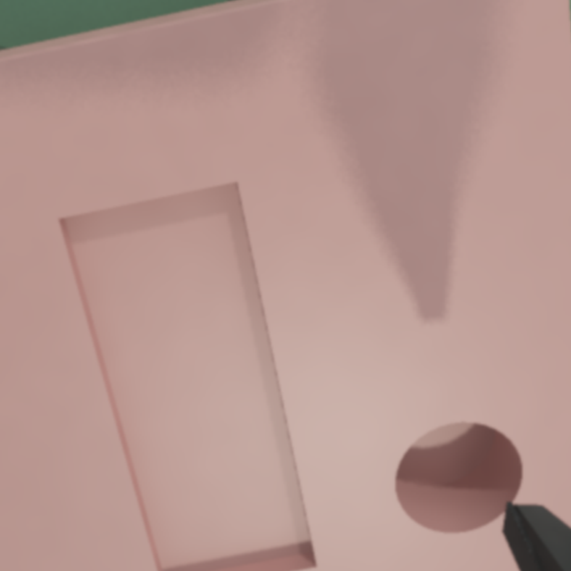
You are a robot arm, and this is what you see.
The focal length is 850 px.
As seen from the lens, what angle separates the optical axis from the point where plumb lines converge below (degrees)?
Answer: 22
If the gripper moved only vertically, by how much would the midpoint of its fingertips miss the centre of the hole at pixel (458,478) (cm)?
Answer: 5
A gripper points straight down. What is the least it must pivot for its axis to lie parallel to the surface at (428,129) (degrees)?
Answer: 90
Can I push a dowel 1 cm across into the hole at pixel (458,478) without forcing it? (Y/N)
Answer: Y
